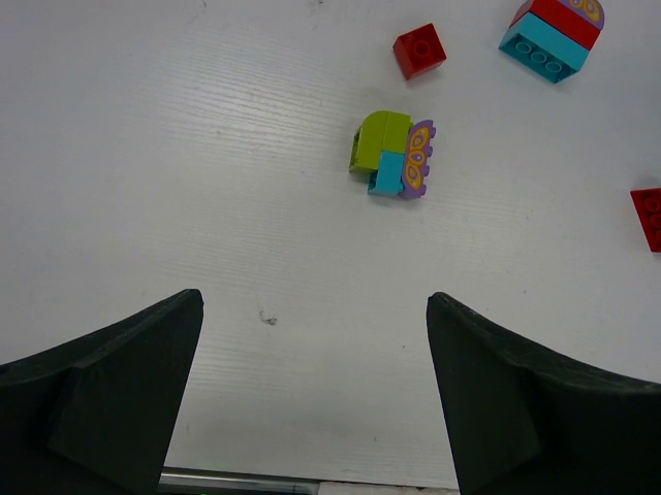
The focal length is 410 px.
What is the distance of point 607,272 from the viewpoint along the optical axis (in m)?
0.376

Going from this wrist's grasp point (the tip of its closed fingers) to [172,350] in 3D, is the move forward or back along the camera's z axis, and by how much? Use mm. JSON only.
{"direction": "back", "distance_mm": 27}

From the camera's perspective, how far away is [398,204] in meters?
0.351

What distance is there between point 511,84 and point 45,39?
38.9 cm

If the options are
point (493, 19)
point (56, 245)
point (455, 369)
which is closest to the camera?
point (455, 369)

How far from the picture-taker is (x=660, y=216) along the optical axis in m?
0.362

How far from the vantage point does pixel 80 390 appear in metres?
0.077

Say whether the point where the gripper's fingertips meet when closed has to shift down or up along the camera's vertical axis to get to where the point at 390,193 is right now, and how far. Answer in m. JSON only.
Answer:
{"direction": "up", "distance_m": 0.065}

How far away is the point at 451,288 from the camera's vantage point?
36.0cm

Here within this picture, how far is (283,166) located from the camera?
13.35 inches

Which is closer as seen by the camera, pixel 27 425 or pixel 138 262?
pixel 27 425

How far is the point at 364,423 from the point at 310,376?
0.214 ft

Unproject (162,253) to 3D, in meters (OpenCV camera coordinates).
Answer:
(-0.135, -0.001, 0.332)

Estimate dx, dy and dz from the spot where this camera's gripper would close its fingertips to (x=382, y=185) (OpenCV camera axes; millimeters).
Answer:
(50, -71, 169)

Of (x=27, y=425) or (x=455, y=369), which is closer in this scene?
(x=27, y=425)

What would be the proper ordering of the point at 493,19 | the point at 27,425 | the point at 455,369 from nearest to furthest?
1. the point at 27,425
2. the point at 455,369
3. the point at 493,19

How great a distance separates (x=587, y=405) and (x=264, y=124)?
1.050ft

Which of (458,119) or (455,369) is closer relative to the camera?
(455,369)

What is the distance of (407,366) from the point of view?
360 mm

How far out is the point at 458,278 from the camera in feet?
1.183

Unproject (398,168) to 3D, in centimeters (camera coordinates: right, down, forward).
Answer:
(5.7, -6.7, 31.9)

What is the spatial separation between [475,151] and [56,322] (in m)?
0.383

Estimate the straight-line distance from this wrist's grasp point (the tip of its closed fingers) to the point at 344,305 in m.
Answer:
0.204

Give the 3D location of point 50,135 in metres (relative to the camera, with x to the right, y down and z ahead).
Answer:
(-0.220, -0.095, 0.318)

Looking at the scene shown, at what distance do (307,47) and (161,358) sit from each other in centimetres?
30.2

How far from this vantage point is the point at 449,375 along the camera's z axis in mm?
120

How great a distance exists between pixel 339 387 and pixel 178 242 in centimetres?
18.5
